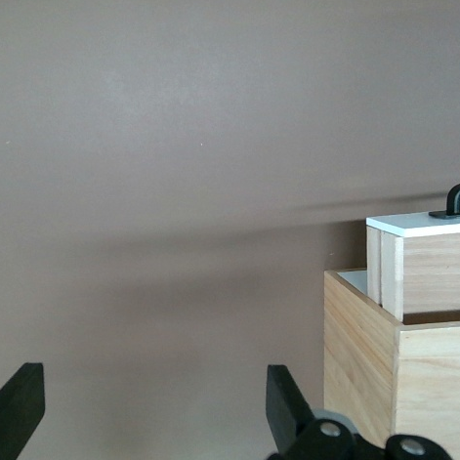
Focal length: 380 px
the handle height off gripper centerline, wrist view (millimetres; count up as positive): 76
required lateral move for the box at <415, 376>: right
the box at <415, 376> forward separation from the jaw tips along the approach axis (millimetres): 222
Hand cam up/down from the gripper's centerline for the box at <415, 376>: down
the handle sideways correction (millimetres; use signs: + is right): 319
